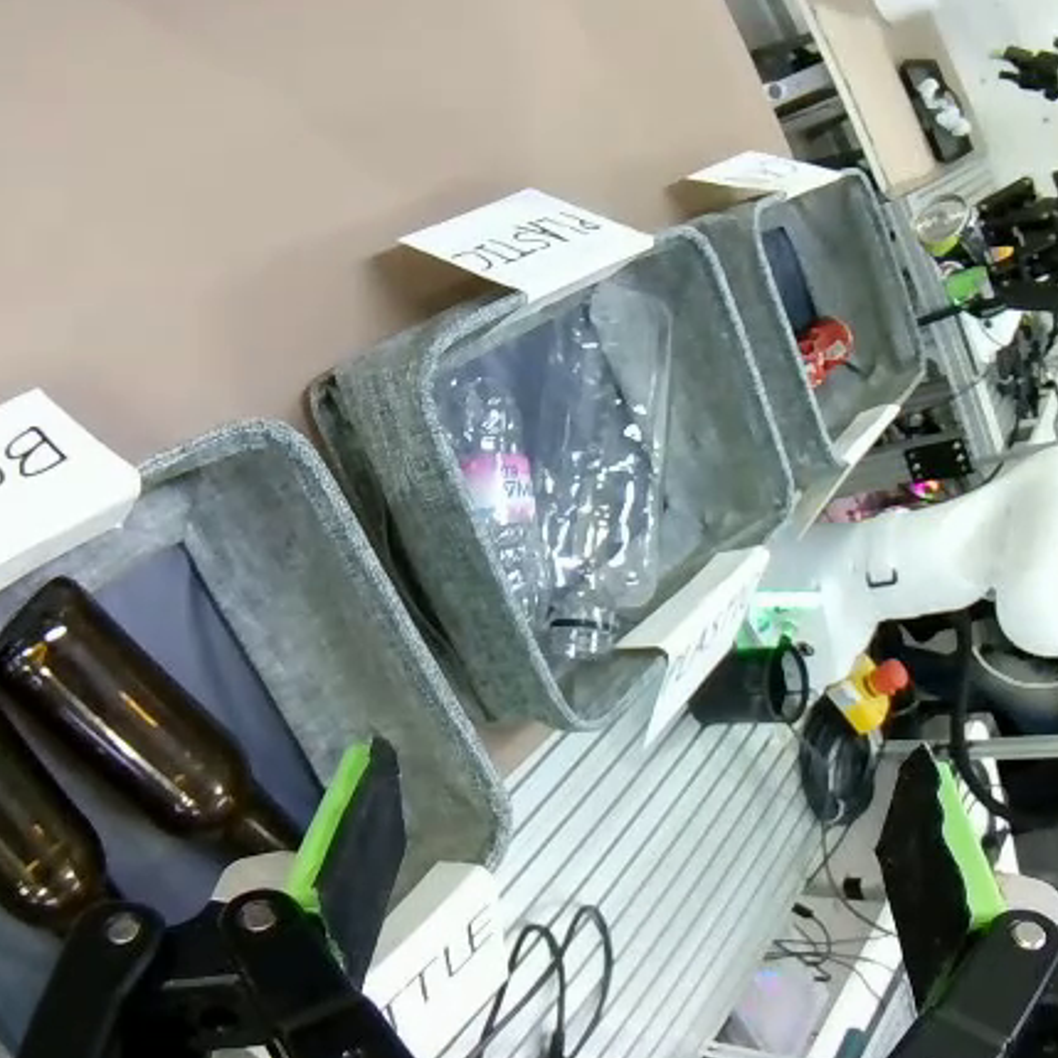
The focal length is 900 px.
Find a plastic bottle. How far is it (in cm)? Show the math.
Location: (489, 437)
Endpoints: (473, 372), (534, 619)
Apparent size = √((534 - 473)² + (619 - 372)²) = 254 px
True size ≈ 15.5 cm
Depth = focal length × true size / apparent size = 900 × 15.5 / 254 = 54.9 cm
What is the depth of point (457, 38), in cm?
56.9
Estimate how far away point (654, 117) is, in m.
0.73
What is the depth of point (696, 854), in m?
0.88
